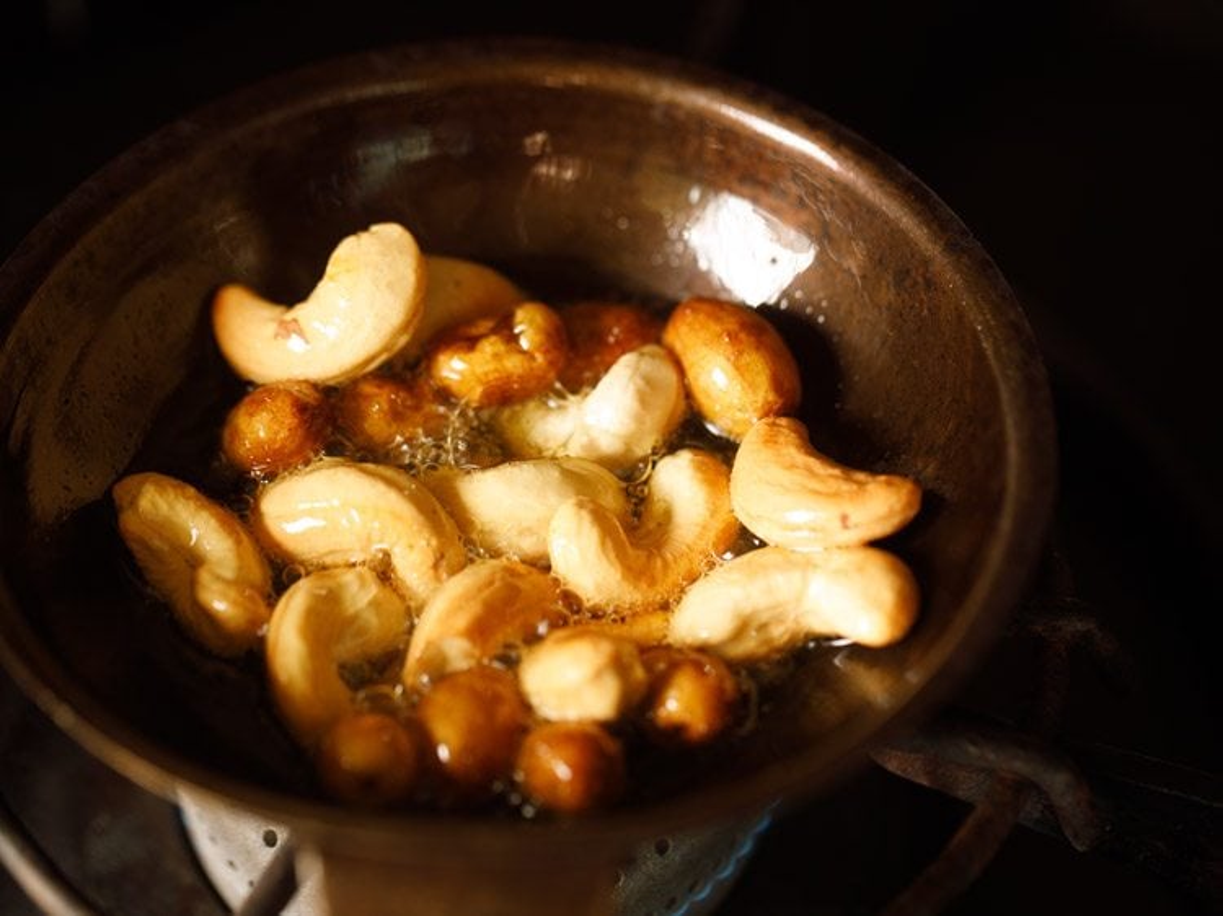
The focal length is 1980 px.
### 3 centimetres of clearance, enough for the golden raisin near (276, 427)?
yes

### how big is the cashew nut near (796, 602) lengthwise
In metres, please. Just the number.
0.025

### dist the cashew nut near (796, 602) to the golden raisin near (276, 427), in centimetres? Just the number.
6.0

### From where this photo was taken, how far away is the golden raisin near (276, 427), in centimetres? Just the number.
21.5

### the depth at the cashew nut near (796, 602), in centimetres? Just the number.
20.3

